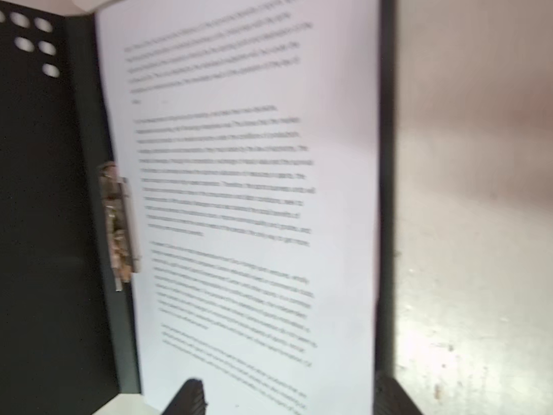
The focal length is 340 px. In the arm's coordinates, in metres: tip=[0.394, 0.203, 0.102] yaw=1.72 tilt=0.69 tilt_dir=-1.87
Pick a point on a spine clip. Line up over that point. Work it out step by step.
Spine clip: pixel (119, 225)
Where the gripper would land: (385, 289)
Offset right in the image ≈ -0.216 m
Offset up in the image ≈ -0.002 m
Image right, in the arm's axes = (cos(yaw), sin(yaw)) = (cos(1.72), sin(1.72)) = (-0.149, 0.989)
Image up, in the arm's axes = (-sin(yaw), cos(yaw)) = (-0.989, -0.149)
Move = offset right × image right + offset up × image up = -0.216 × (-0.149, 0.989) + (-0.002) × (-0.989, -0.149) = (0.034, -0.213) m
Target = tip + move = (0.394, 0.203) + (0.034, -0.213) = (0.428, -0.010) m
Distance to move = √(0.034² + (-0.213)²) = 0.216 m
Already lined up (within 0.02 m)? 0.216 ≥ 0.02, so no
